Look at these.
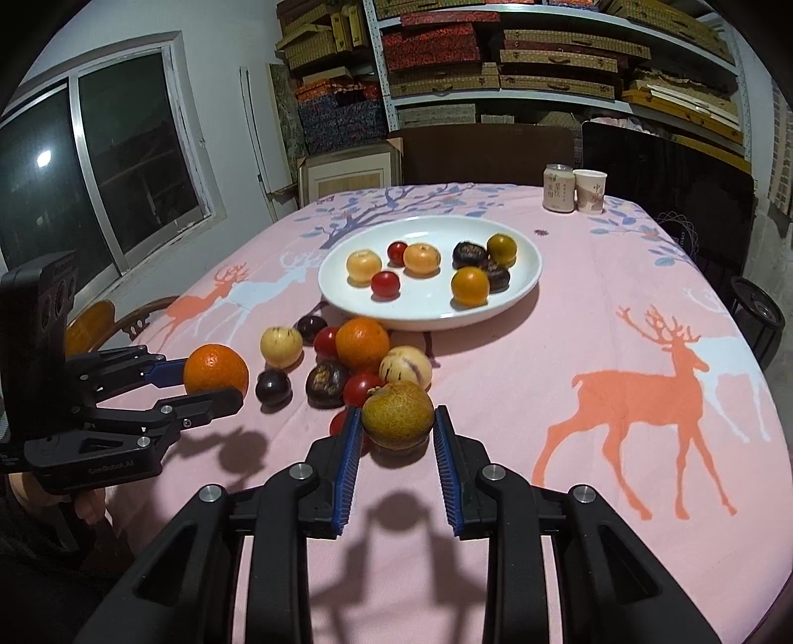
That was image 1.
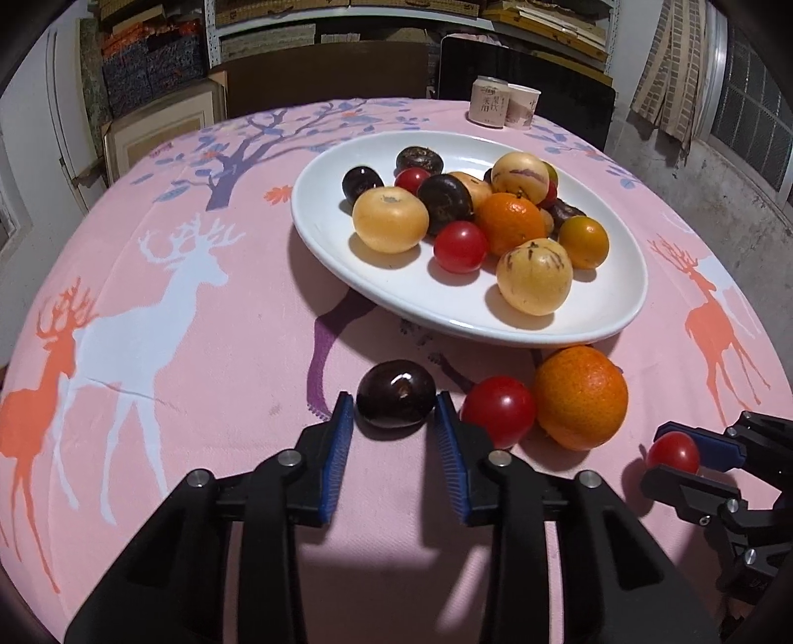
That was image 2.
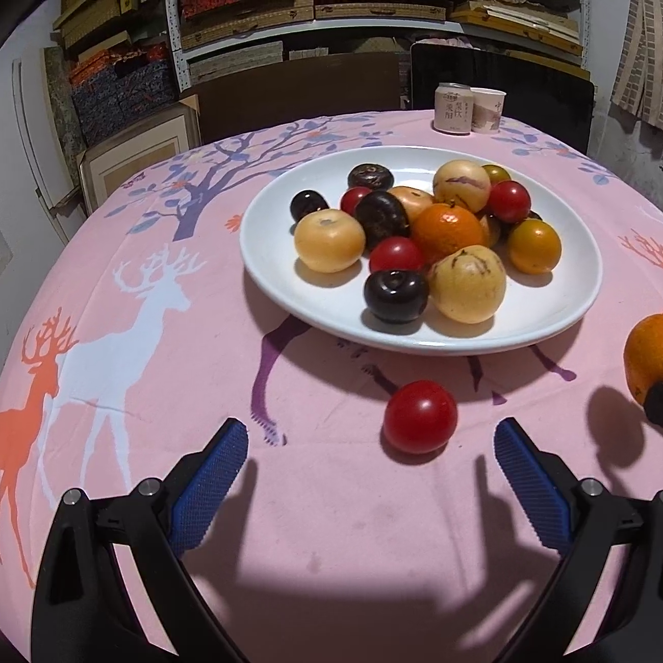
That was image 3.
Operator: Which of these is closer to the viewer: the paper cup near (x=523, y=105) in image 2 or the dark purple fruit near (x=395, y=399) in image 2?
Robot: The dark purple fruit.
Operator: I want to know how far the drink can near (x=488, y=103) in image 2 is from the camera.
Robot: About 0.385 m.
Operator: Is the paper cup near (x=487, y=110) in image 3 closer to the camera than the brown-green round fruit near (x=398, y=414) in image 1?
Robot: No.
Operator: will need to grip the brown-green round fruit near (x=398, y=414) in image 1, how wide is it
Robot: About 0.029 m.
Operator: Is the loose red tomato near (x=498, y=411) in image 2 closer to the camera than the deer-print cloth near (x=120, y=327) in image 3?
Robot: Yes.
